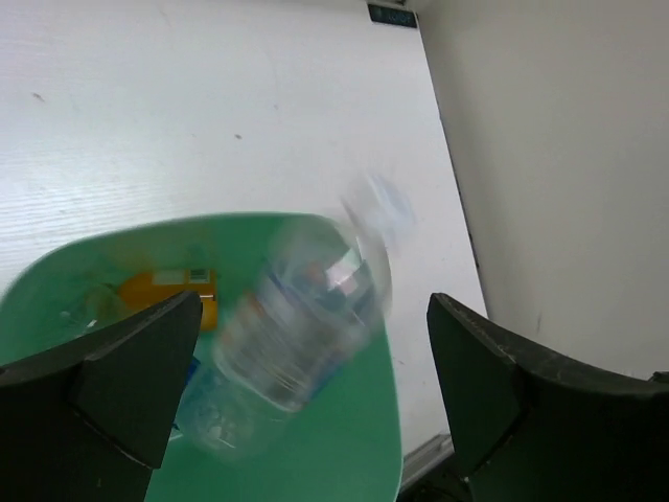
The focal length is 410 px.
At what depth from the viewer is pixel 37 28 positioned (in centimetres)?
40.5

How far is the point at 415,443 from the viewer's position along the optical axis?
60.7 cm

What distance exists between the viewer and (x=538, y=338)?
740 mm

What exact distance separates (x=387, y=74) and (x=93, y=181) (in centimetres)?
47.3

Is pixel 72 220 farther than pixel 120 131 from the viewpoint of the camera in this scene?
No

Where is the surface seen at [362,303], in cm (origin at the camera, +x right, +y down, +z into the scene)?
(2.4, 3.3, 28.1)

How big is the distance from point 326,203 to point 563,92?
0.404 m

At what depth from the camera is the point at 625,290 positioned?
2.004ft

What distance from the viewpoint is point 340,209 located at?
58.3cm

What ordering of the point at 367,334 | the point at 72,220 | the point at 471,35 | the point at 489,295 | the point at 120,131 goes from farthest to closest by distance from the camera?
1. the point at 489,295
2. the point at 471,35
3. the point at 120,131
4. the point at 72,220
5. the point at 367,334

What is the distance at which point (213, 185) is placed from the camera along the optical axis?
0.486 m

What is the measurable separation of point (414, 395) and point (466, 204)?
38.5 centimetres

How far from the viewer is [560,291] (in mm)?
690

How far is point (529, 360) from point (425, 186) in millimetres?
627

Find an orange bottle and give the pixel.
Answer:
(171, 286)

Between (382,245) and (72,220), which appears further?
(382,245)

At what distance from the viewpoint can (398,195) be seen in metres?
0.646

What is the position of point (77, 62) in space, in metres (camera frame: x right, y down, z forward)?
(-0.258, -0.200, 0.421)
